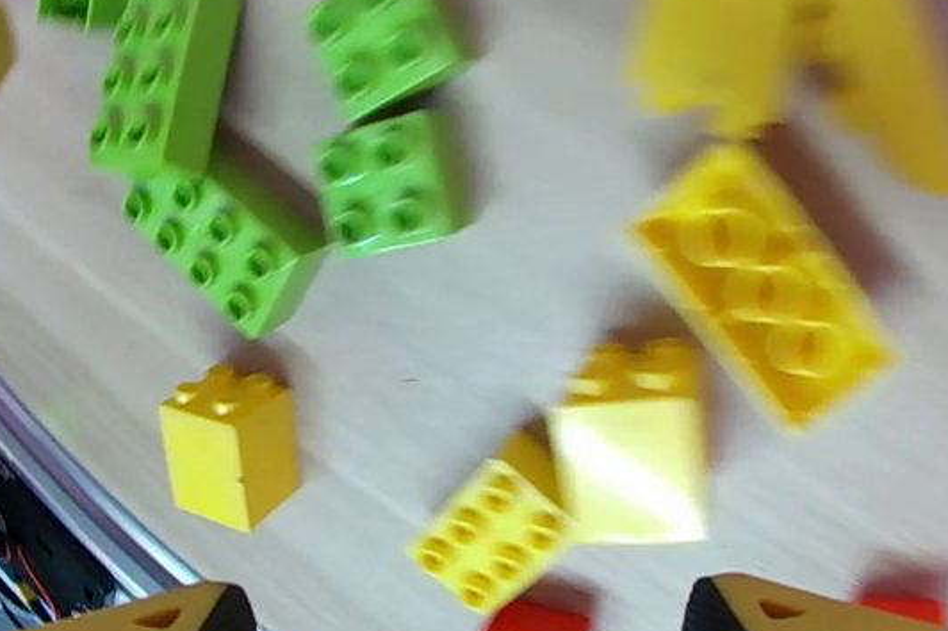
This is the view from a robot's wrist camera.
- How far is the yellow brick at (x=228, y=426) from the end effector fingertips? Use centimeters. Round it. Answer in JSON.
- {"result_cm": 14}
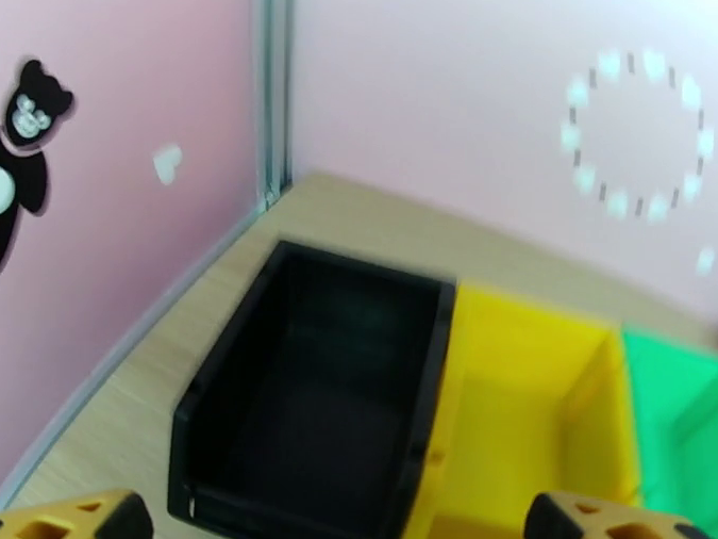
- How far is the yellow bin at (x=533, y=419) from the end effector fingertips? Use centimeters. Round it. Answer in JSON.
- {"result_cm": 25}
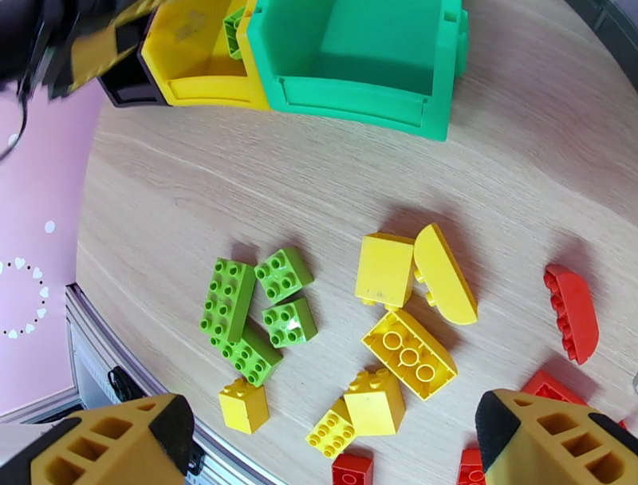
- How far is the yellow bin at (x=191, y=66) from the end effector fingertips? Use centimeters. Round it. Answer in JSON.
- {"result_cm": 30}
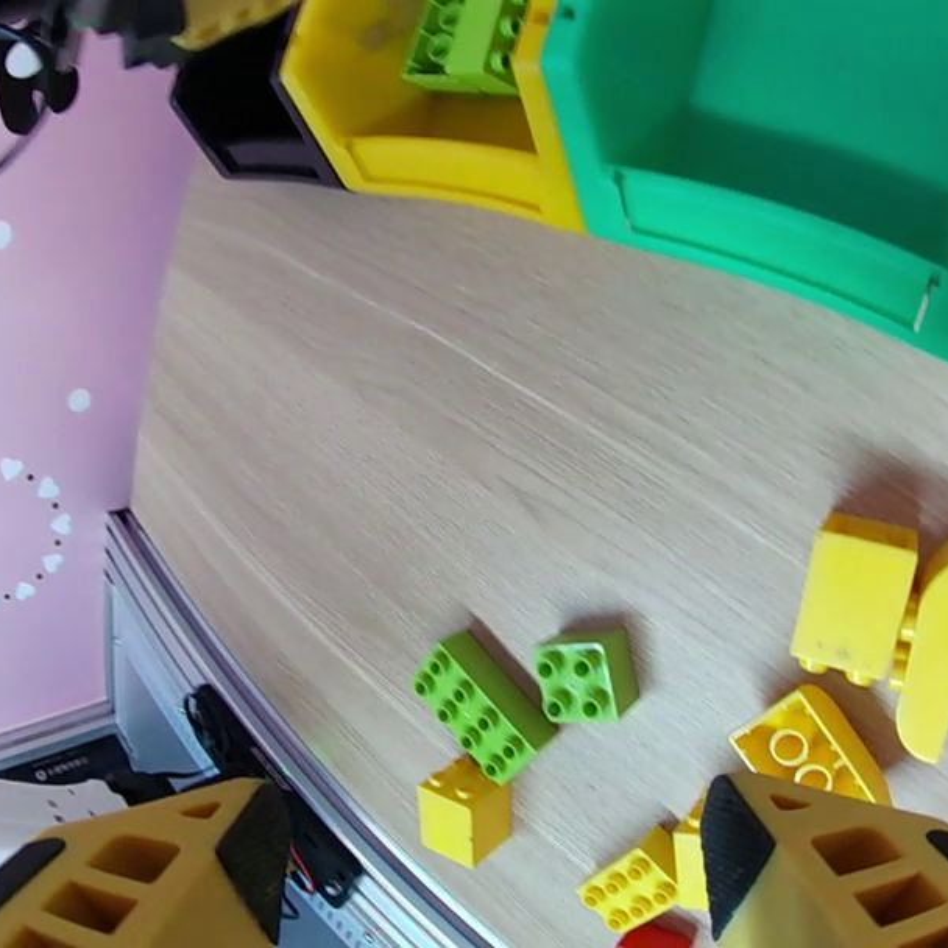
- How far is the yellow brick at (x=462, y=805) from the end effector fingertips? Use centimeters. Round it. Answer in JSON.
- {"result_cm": 20}
